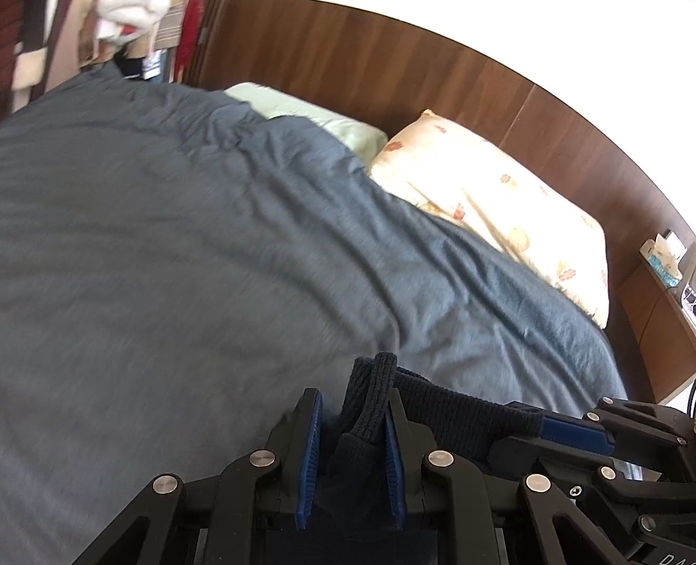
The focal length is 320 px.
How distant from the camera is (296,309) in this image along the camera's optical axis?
364 millimetres

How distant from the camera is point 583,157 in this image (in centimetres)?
70.0

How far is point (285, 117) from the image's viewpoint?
615 mm

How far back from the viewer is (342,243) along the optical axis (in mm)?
470

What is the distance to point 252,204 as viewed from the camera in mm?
475

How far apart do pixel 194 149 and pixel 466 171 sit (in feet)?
1.806

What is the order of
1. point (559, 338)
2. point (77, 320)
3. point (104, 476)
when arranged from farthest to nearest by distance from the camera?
point (559, 338) > point (77, 320) > point (104, 476)

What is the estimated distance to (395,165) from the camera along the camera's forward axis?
626mm

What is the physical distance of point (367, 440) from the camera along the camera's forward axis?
0.090 meters

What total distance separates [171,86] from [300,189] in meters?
0.545

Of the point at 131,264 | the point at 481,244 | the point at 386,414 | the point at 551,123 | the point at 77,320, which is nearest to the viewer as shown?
the point at 386,414

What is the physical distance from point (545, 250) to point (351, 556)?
2.092 ft

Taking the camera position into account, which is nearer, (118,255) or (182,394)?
(182,394)

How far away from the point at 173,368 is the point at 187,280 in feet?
0.376

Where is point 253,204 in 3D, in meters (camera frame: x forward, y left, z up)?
(0.474, 0.144, 0.121)

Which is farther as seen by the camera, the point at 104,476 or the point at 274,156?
the point at 274,156

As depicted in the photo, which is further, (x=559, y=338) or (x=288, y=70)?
(x=288, y=70)

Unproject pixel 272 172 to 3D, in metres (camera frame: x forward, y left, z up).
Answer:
(0.542, 0.134, 0.197)

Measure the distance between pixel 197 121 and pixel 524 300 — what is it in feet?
2.437

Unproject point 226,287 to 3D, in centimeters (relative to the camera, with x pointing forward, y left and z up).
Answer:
(35.0, 13.7, -0.3)

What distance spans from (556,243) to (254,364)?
63.5 cm

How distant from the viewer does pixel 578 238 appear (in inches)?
24.02

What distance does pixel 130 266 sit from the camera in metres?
0.317
